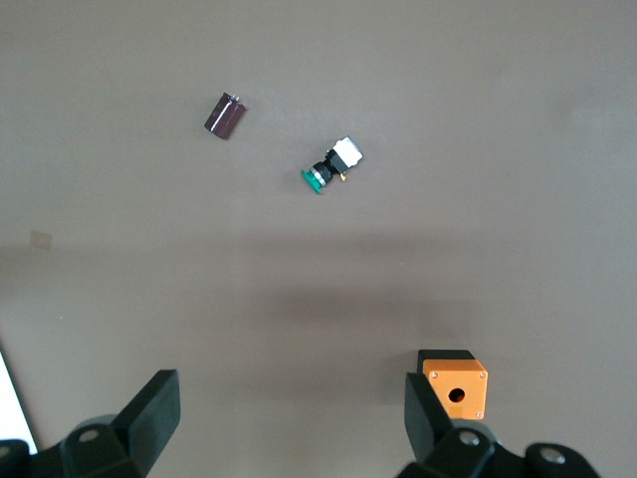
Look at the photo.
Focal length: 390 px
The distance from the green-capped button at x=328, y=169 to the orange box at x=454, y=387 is 13.1 inches.
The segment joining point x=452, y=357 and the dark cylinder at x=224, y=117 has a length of 17.8 inches.
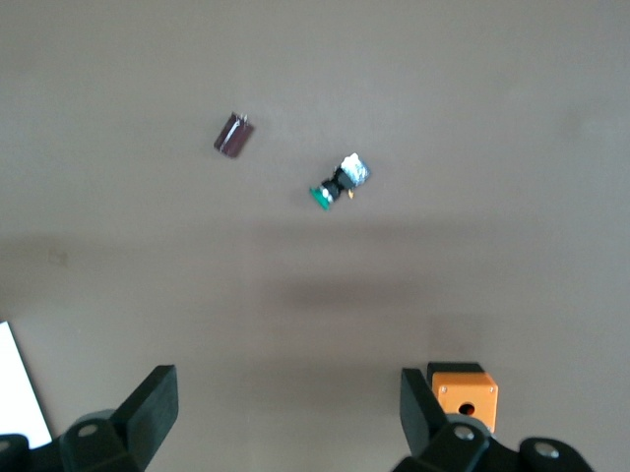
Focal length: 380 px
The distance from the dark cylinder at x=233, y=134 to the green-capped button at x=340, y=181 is 5.9 inches.
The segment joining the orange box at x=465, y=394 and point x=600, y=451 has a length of 10.7 inches.
